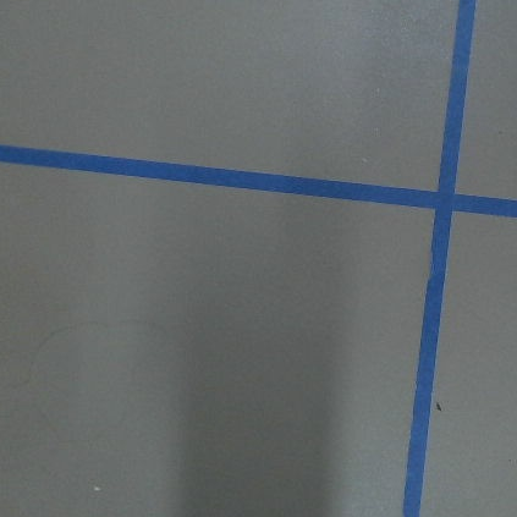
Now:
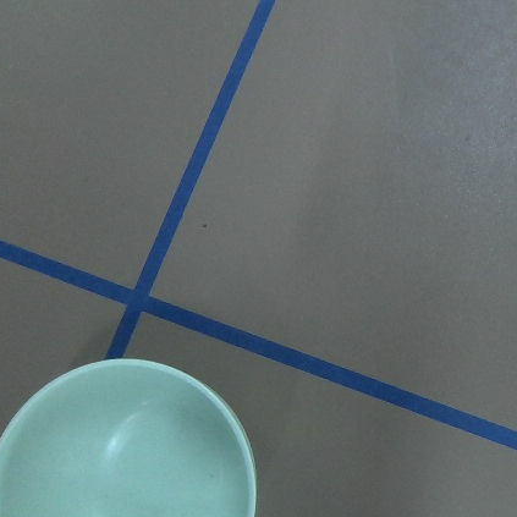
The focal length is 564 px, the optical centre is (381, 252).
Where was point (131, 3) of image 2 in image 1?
out of view
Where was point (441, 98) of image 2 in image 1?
out of view
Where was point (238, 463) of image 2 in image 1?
out of view
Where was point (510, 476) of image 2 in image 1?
[177, 207]
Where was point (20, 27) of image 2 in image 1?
out of view
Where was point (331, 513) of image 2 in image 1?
[14, 283]
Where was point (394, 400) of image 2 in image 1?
[50, 163]
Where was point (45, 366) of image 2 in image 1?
out of view
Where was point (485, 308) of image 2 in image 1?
[121, 52]
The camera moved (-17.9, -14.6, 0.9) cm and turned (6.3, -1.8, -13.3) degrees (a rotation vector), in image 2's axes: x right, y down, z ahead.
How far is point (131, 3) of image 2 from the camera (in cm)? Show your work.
Same point in image 1: out of view, so can't triangulate
Depth ≈ 37.2 cm
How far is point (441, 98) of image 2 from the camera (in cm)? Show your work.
Same point in image 1: out of view, so can't triangulate
Depth ≈ 36.0 cm
